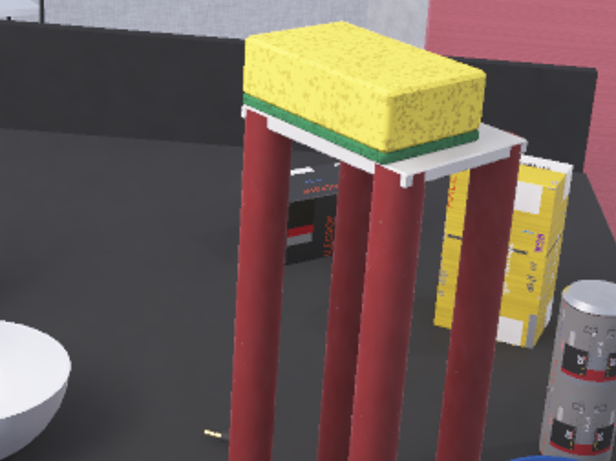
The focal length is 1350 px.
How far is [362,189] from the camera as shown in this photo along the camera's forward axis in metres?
0.804

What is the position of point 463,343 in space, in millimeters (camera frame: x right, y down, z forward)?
(88, 64, 764)

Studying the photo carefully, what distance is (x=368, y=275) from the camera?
0.696 metres

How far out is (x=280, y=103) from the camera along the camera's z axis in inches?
28.36

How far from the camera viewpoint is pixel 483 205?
2.394 ft

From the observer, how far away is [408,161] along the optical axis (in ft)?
2.229

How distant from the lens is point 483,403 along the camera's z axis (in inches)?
30.78

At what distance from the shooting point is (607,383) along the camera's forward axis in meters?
0.935

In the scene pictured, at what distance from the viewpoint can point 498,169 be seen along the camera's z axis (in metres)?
0.720

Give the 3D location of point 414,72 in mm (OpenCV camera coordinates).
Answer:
(55, -81, 691)

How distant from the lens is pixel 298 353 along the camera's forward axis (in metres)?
1.107
